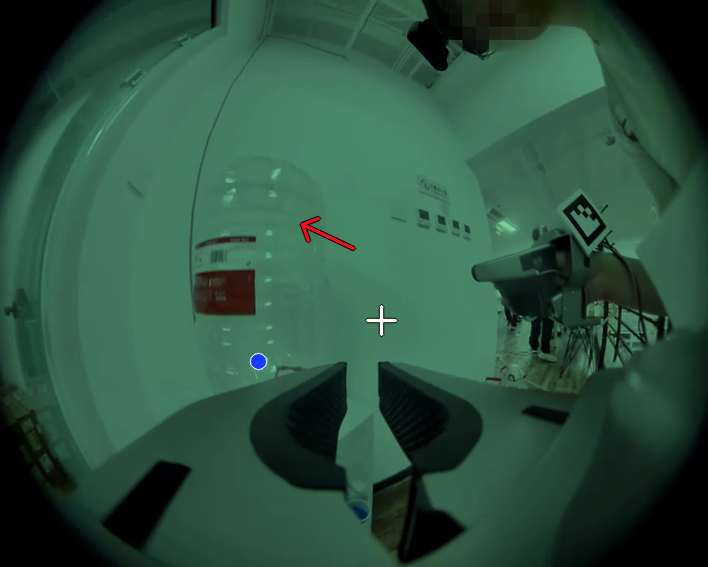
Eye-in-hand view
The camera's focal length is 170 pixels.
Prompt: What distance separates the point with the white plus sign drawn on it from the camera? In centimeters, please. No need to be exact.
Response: 62 centimetres.

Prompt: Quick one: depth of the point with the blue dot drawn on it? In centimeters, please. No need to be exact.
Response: 19 centimetres.

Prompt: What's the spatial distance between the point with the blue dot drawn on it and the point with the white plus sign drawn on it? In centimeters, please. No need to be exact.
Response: 49 centimetres.

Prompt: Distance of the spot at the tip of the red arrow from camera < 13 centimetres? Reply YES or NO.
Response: NO.

